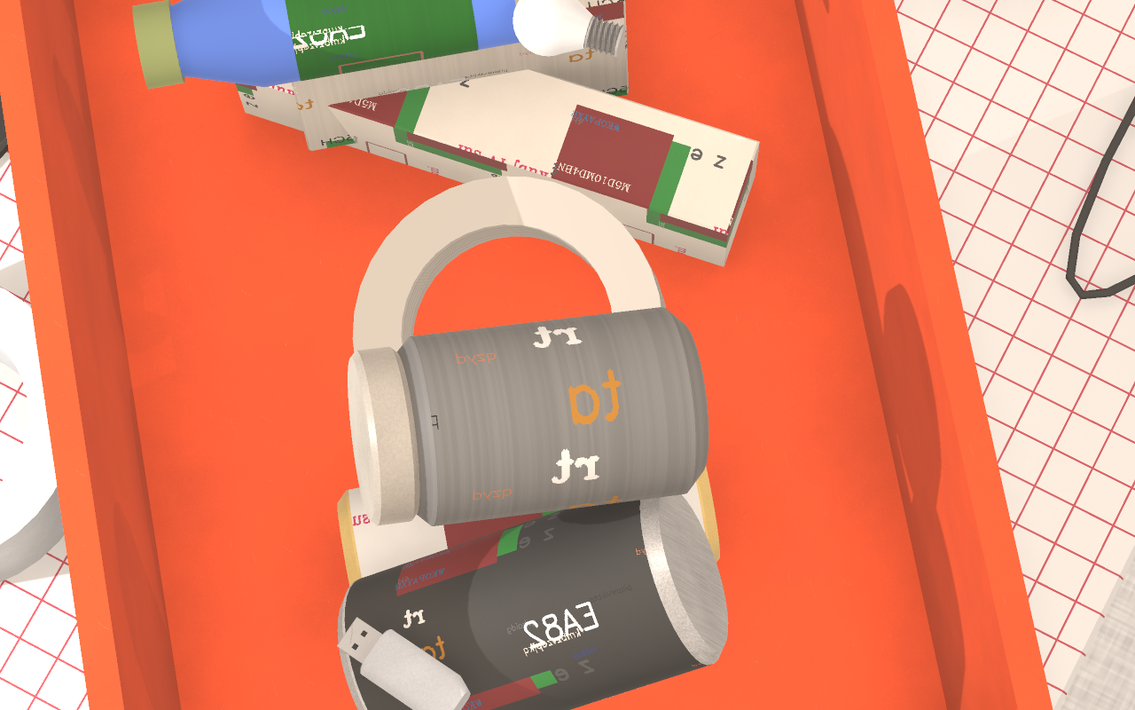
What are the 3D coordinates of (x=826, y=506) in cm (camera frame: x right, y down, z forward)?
(9.7, 5.7, 119.3)

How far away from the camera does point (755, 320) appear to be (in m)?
1.212

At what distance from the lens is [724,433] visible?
120.0 centimetres

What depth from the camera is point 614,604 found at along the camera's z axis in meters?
1.056

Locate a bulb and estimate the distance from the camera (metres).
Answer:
(564, 28), 1.105 metres

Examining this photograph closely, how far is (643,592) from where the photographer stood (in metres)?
1.053

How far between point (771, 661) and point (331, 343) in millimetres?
206

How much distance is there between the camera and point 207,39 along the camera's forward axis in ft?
3.662

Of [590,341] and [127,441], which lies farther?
[127,441]

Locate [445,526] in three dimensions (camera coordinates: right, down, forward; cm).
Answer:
(-4.4, 6.1, 113.8)

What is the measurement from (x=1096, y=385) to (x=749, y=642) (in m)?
0.166

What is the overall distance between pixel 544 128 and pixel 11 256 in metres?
0.215

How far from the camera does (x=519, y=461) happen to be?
1.024m

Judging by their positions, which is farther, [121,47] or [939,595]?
[121,47]

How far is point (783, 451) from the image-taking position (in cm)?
119.8

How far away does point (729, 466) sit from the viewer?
1.197 metres

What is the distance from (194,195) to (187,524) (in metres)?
0.129

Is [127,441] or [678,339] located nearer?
[678,339]

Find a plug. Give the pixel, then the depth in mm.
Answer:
(403, 669), 1067 mm
